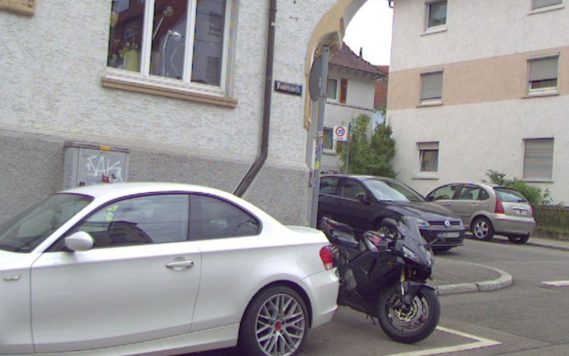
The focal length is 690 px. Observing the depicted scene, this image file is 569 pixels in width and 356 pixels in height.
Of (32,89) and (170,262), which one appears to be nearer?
(170,262)

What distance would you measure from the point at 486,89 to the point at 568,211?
763 centimetres

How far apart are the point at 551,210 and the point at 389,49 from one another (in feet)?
39.6

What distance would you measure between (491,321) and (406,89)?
2356 centimetres

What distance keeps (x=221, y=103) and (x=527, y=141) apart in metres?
18.8

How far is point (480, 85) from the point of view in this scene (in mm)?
27688

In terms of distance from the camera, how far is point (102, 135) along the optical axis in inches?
346

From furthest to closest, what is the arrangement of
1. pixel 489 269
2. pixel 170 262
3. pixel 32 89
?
pixel 489 269
pixel 32 89
pixel 170 262

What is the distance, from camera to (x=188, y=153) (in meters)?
9.57

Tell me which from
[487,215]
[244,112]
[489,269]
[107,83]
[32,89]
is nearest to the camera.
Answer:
[32,89]

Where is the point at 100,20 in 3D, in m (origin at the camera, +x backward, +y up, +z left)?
(-8.77, 1.97, 2.40)

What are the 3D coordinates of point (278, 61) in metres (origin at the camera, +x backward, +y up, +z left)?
(-10.63, 1.70, 0.13)

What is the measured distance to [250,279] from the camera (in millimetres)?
5407

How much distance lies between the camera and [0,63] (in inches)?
313

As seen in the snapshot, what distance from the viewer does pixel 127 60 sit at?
9.33m

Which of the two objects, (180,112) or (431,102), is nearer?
(180,112)

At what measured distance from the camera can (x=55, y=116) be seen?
8.40 meters

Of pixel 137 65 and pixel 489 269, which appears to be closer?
pixel 137 65

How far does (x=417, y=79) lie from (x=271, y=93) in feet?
67.7

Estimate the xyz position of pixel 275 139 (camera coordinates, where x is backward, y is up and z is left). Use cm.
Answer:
(-1064, 56, 18)

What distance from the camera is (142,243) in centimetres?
491

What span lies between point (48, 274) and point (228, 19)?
650 centimetres

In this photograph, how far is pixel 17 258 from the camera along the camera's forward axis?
4.35 metres
